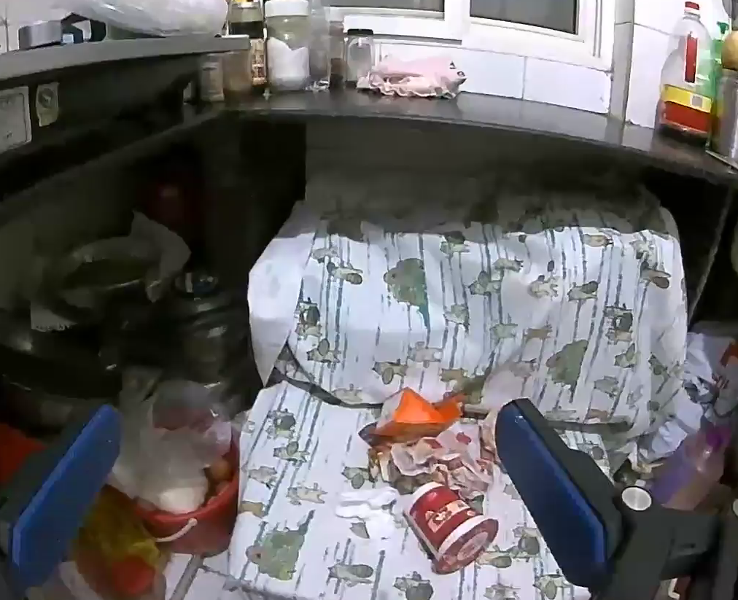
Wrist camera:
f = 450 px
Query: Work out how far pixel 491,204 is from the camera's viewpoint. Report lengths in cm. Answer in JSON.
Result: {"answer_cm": 75.1}
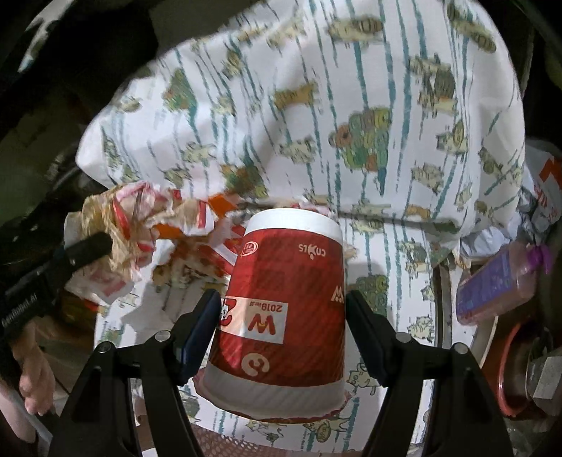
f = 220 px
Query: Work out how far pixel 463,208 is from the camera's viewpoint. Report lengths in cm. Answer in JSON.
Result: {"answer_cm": 20.2}
